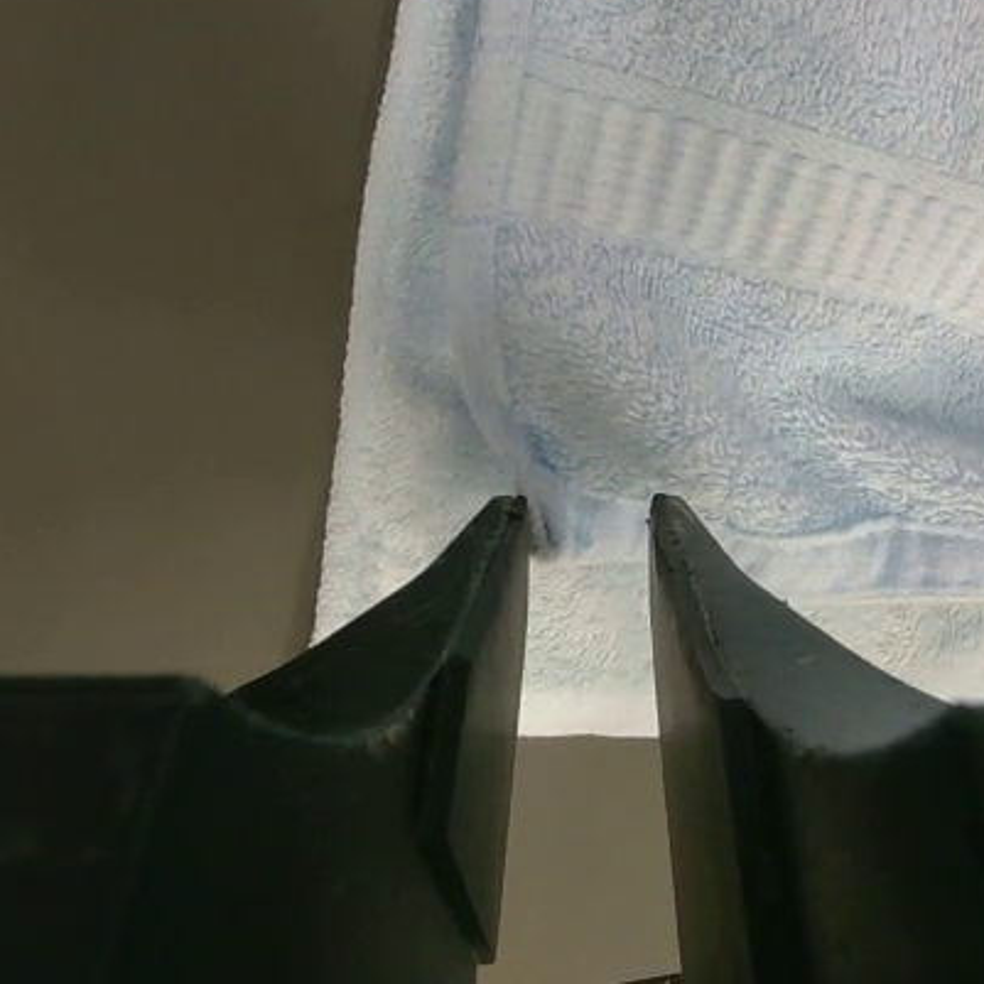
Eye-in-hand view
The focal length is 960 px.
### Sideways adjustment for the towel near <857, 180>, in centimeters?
Approximately 4.2 cm to the right.

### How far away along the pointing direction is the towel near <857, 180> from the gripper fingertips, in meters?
The towel near <857, 180>: 0.041 m.

